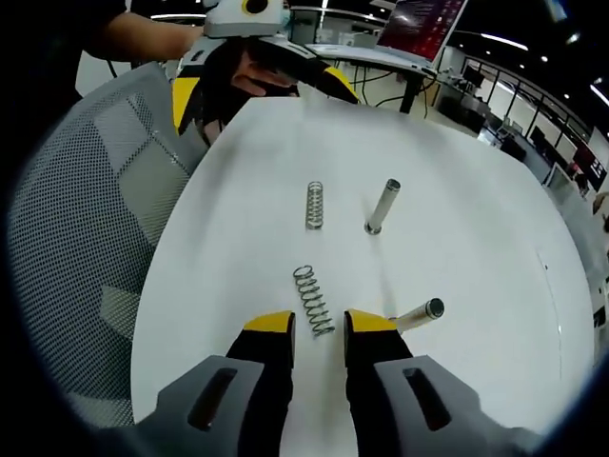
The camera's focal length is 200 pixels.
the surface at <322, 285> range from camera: 151 mm
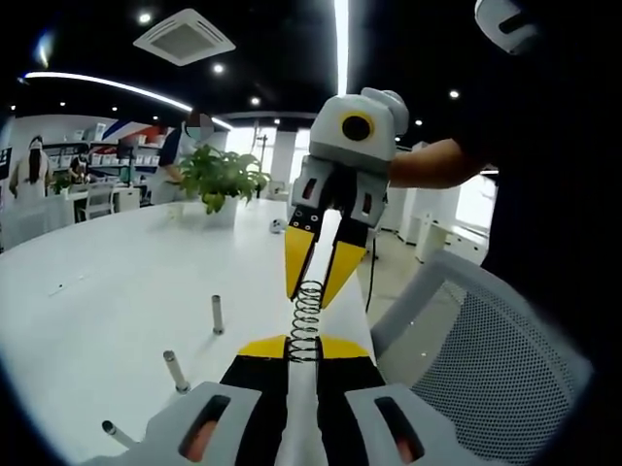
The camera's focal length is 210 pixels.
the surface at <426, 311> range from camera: 243 mm
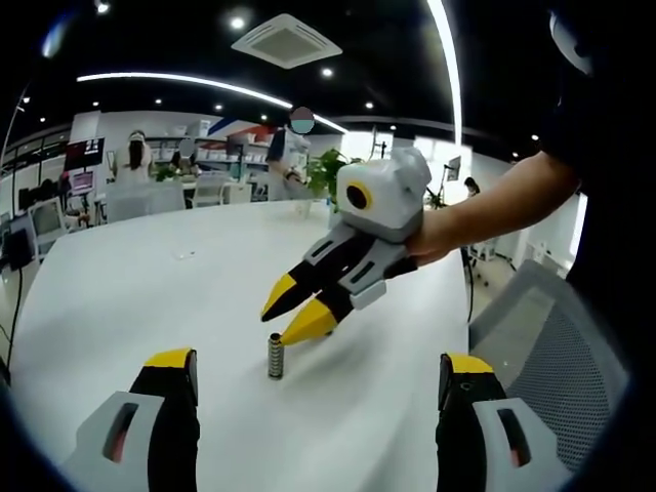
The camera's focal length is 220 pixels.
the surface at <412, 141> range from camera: 4685 mm
